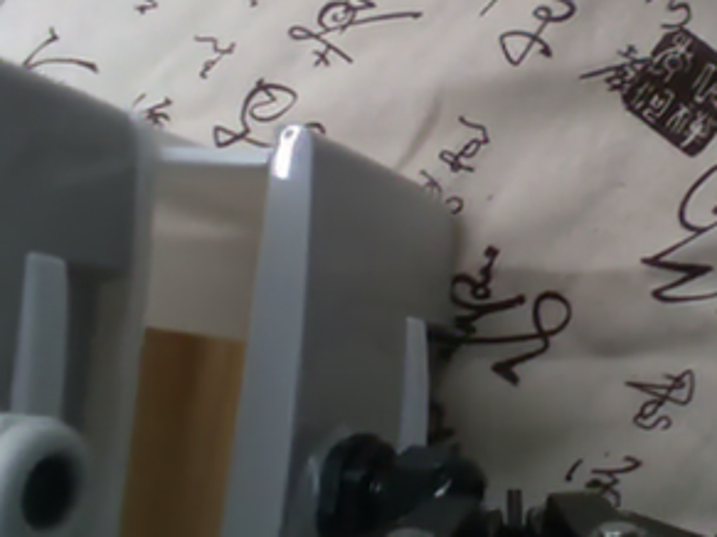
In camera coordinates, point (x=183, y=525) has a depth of 0.303 meters.
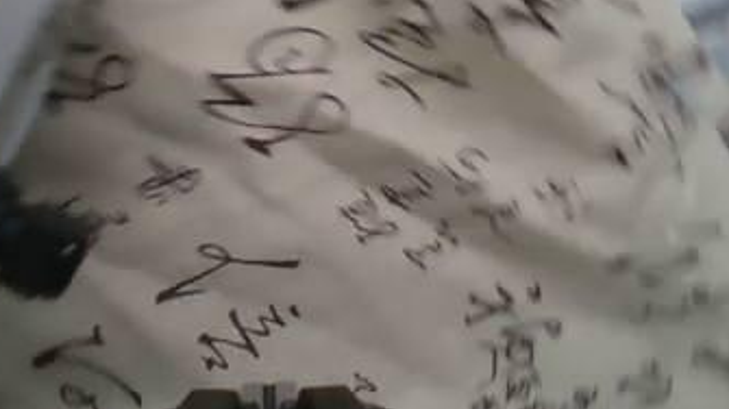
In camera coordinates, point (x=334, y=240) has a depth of 0.353 meters.
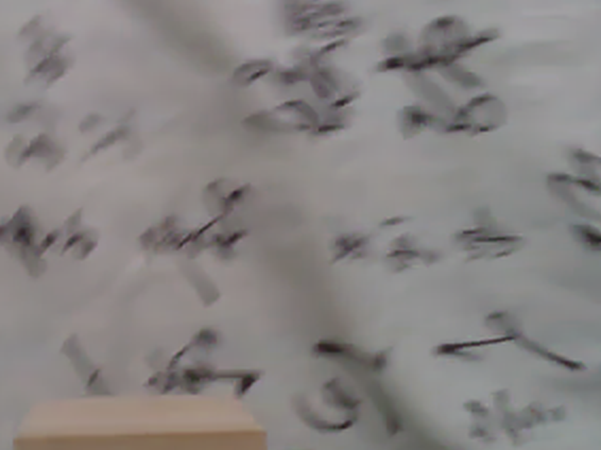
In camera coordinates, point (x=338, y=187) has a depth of 0.331 meters.
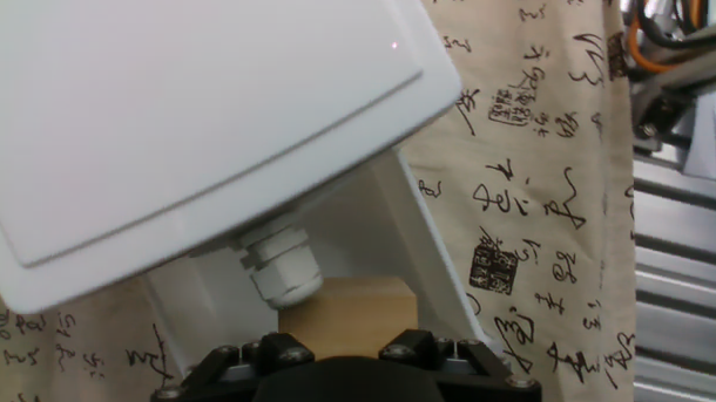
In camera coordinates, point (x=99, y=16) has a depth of 0.174 meters.
